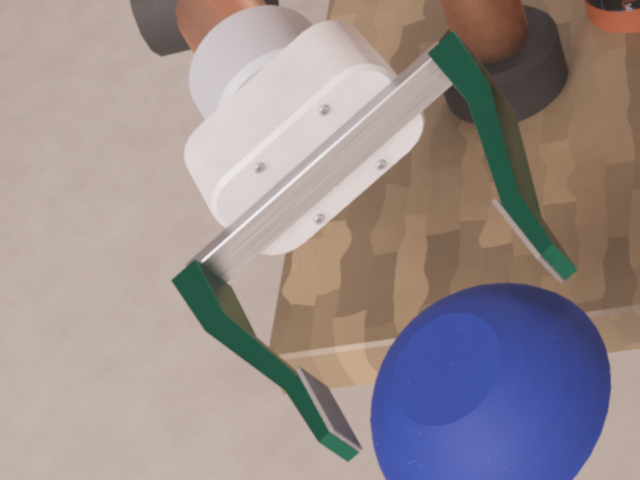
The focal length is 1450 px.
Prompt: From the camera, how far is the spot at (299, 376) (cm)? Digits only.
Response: 52.3

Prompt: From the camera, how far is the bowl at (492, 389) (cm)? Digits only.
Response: 46.2

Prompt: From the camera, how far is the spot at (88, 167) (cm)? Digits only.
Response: 204.2

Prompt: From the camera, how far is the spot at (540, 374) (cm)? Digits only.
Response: 46.3

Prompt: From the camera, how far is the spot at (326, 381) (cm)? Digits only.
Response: 71.8

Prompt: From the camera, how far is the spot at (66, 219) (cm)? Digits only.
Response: 197.3

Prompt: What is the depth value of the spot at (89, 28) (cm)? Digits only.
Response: 231.3

